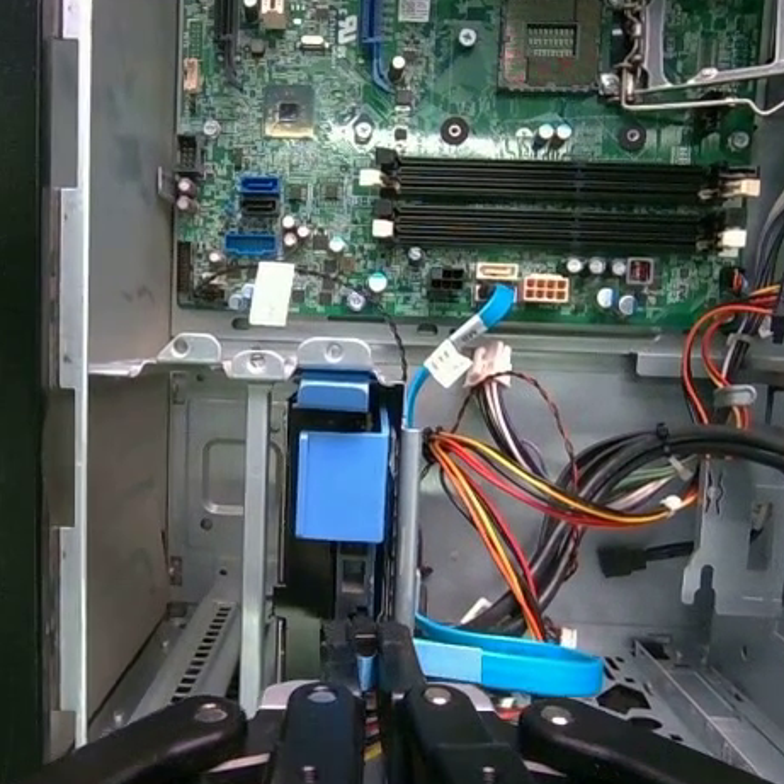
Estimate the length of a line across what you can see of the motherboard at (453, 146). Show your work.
Physical size: about 24.4 cm
Opposite edges: (176, 140), (751, 153)
Size in pixels = sqrt((751 - 176)^2 + (153 - 140)^2) = 575 px
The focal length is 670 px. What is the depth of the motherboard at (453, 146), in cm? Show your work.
Depth = focal length * physical size / size in pixels = 670 * 24.4 / 575 = 28.4 cm
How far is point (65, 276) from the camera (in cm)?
15.0
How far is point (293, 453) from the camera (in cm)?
16.2
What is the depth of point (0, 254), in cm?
14.5
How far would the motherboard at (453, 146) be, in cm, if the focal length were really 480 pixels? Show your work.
Depth = focal length * physical size / size in pixels = 480 * 24.4 / 575 = 20.4 cm
